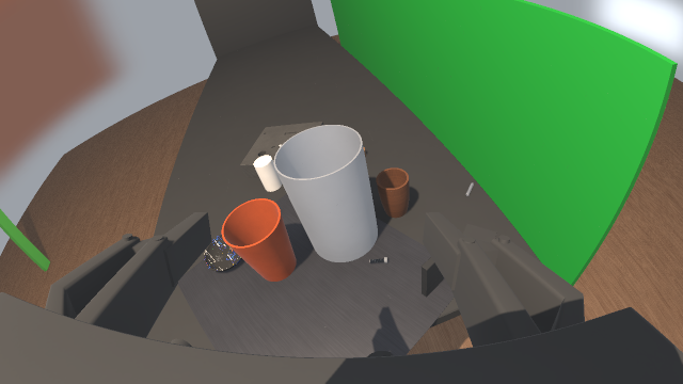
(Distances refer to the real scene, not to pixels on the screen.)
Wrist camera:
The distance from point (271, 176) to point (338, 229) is 9.9 inches.
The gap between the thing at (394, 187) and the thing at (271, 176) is 8.8 inches.
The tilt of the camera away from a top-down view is 48 degrees.
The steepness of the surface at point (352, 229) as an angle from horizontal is 89 degrees.
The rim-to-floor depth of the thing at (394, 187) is 2.7 inches.
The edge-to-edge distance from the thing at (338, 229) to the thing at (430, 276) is 4.2 inches.
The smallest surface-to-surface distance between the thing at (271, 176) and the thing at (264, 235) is 5.9 inches.
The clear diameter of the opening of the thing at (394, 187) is 1.8 inches.
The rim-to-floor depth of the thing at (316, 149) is 6.5 inches.
